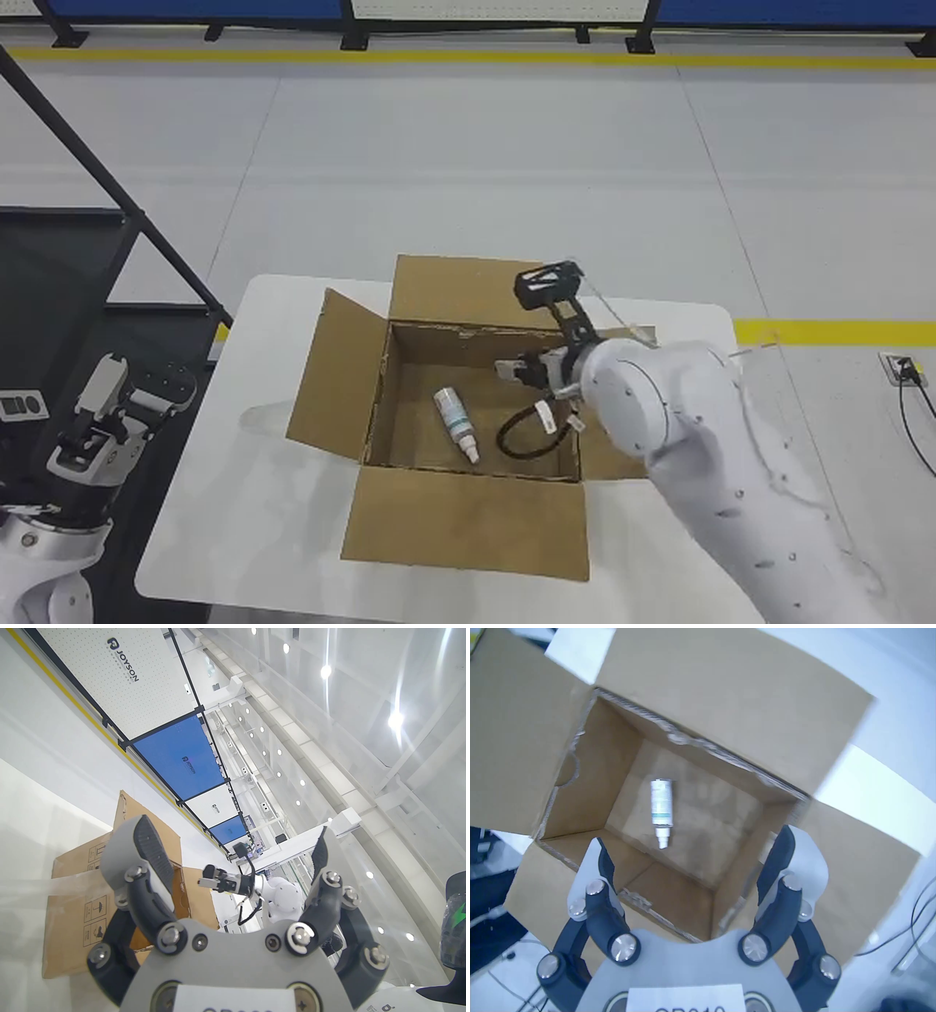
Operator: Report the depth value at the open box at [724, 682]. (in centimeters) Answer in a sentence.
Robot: The depth is 18.7 cm.
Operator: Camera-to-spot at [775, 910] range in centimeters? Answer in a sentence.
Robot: The spot at [775, 910] sits about 6.6 cm away.
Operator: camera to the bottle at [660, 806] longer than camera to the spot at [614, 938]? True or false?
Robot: true
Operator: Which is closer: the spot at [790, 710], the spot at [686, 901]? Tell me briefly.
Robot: Closer: the spot at [790, 710]
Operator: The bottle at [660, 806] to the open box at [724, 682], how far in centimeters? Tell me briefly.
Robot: roughly 22.2 cm
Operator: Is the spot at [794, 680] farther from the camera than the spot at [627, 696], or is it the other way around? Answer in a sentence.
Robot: The farther one is the spot at [627, 696].
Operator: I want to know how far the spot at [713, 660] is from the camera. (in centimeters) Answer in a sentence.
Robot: The spot at [713, 660] sits about 18.4 cm away.
